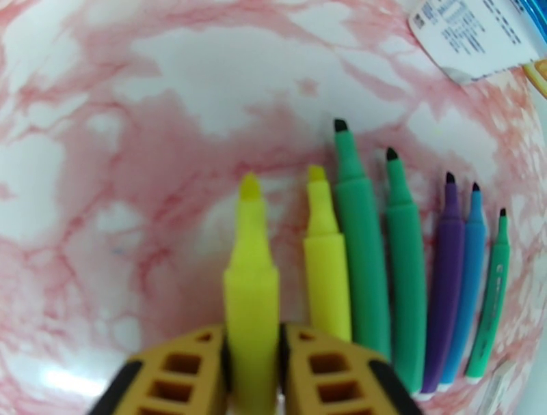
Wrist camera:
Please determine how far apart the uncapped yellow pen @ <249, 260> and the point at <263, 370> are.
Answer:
They're about 35 millimetres apart.
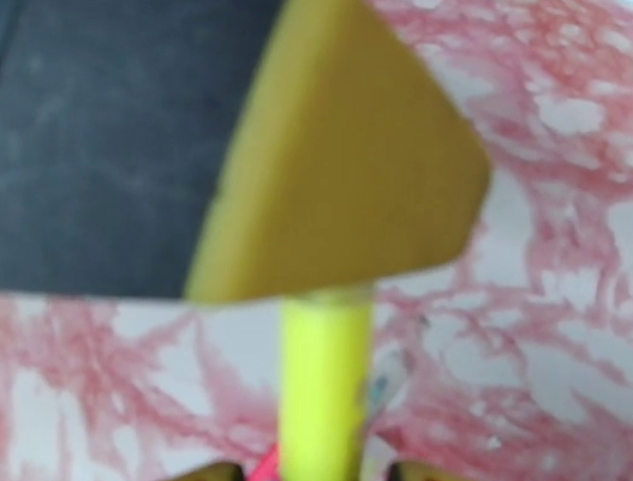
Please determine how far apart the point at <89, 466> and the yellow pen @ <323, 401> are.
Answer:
They're about 252 millimetres apart.
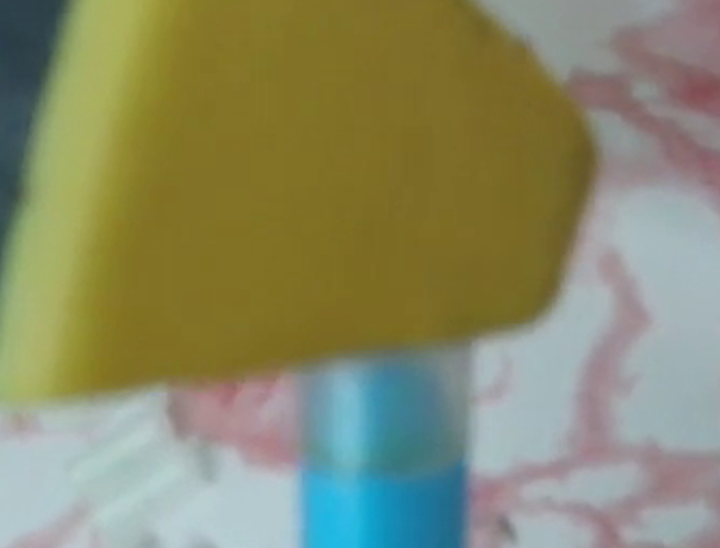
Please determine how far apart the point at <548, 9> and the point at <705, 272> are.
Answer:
They're about 116 millimetres apart.
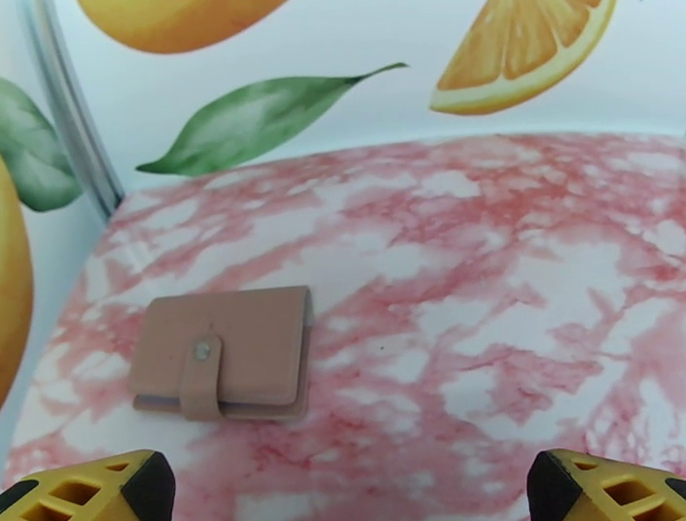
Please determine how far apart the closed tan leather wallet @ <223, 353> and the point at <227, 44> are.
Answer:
They're about 296 millimetres apart.
